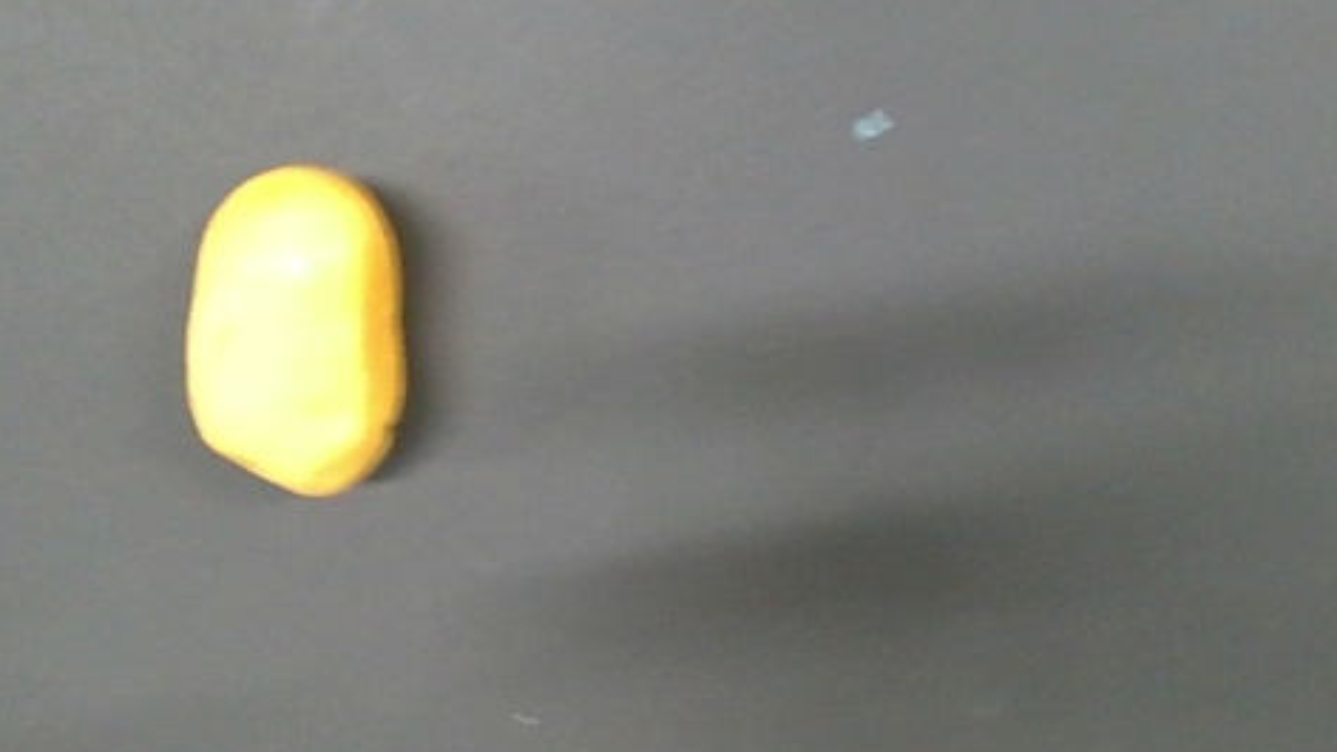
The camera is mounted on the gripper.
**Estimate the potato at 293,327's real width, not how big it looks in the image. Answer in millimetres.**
~60 millimetres

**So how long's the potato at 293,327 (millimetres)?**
~95 millimetres

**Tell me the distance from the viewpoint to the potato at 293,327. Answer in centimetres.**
~30.5 centimetres

